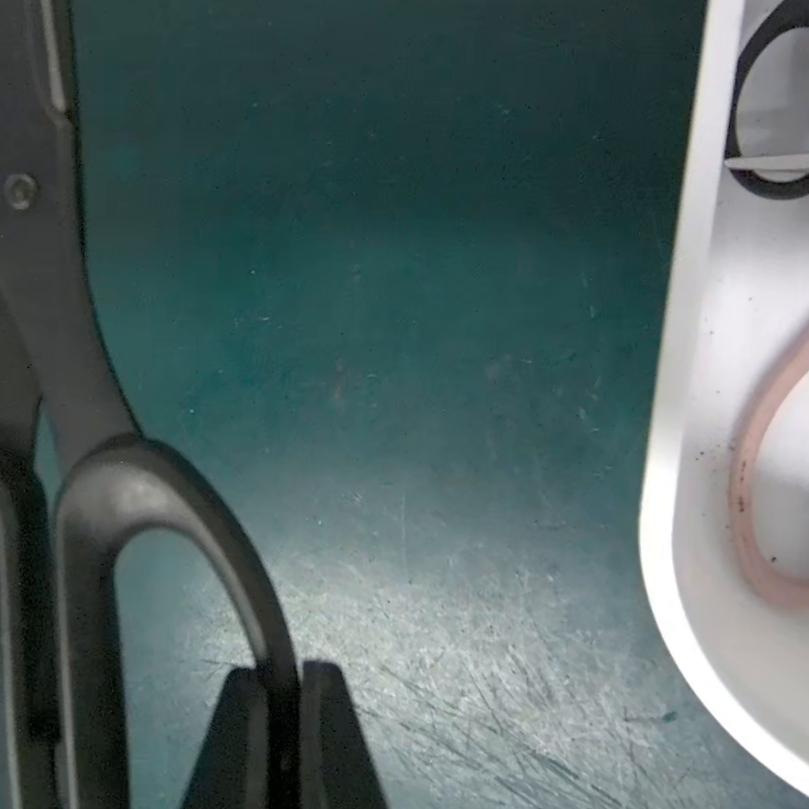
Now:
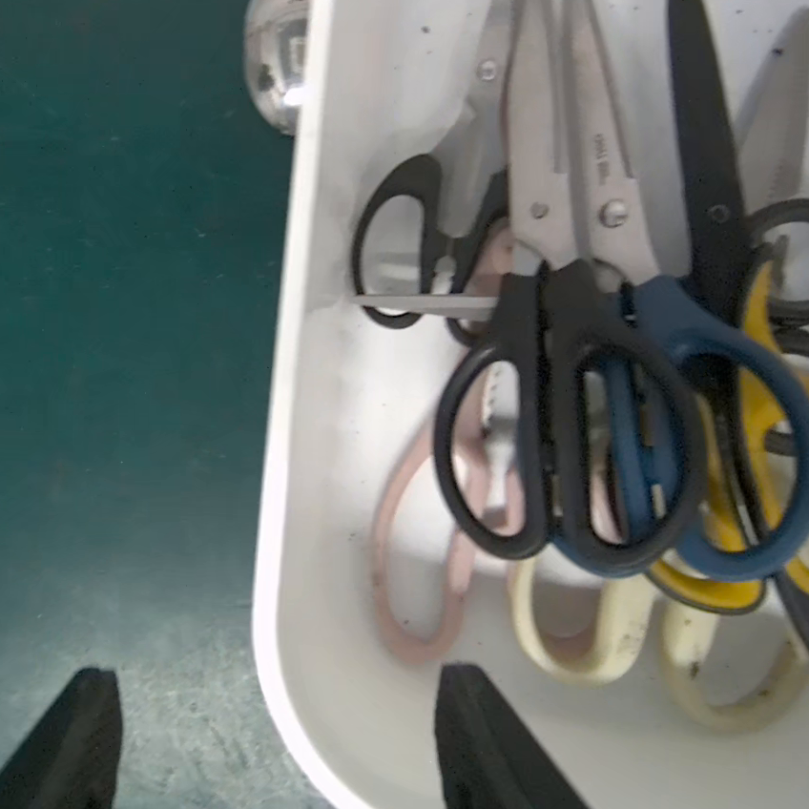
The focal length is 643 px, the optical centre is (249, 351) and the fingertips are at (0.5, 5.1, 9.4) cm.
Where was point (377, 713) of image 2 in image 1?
[757, 653]
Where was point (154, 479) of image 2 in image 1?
[442, 385]
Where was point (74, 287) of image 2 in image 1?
[352, 182]
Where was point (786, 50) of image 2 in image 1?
out of view
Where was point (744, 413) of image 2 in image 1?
out of view
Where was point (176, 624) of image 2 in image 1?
[471, 541]
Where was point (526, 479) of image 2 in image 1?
out of view
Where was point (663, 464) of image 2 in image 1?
out of view
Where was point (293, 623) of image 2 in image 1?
[680, 537]
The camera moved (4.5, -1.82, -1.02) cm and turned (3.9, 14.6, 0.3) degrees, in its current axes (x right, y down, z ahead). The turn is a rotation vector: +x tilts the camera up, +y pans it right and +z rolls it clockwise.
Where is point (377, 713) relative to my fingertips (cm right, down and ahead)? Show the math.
In image 1: (757, 653)
Lens distortion: small
Without the rotation = (757, 653) rotated by (-3.9, -14.6, -0.3) degrees = (544, 657)
Parallax in x = 544 - 377 = 167 px
Pixels from centre = 544 - 249 = 295 px
Depth = (focal length × move right - pixels from centre × move ahead) / parallax = (643 × 4.5 - 295 × (-1.02)) / 167 = (2893.5 - (-300.9)) / 167 = 3194.4 / 167 = 19.1 cm
Right of the camera ≈ 3.8 cm
Down from the camera ≈ 10.0 cm
Offset = (right, down, depth) - fingertips = (3.8, 10.0, 19.1) - (0.5, 5.1, 9.4) = (3.3, 4.9, 9.7) cm
Between the fingers? no
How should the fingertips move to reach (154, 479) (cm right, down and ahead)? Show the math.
In image 1: (442, 385)
Lens distortion: small
Without the rotation = (442, 385) rotated by (-3.9, -14.6, -0.3) degrees = (273, 426)
Parallax in x = 273 - 154 = 119 px
Pixels from centre = 273 - 249 = 24 px
Depth = (focal length × move right - pixels from centre × move ahead) / parallax = (643 × 4.5 - 24 × (-1.02)) / 119 = (2893.5 - (-24.48)) / 119 = 2917.98 / 119 = 24.5 cm
Right of the camera ≈ -3.7 cm
Down from the camera ≈ 4.6 cm
Offset = (right, down, depth) - fingertips = (-3.7, 4.6, 24.5) - (0.5, 5.1, 9.4) = (-4.2, -0.5, 15.1) cm
Between the fingers? no
